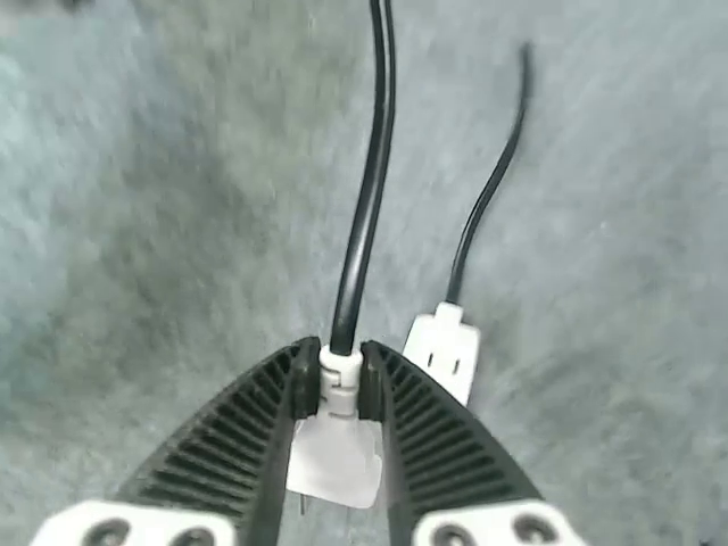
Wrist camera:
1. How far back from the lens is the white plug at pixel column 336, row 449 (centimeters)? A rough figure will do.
13
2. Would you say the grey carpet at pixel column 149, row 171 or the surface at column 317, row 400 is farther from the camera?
grey carpet at pixel column 149, row 171
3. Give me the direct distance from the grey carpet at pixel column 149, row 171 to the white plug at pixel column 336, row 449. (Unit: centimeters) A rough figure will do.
16
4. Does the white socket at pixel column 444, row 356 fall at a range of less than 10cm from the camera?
no
